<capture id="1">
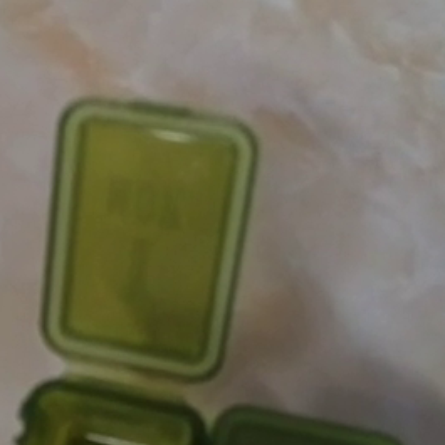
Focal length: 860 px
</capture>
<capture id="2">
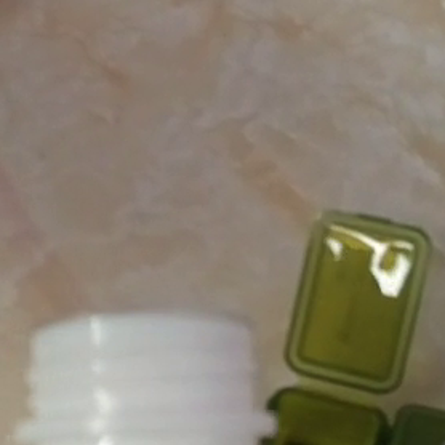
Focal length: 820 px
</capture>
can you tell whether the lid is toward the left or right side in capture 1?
left
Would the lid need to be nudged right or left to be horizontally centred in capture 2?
left
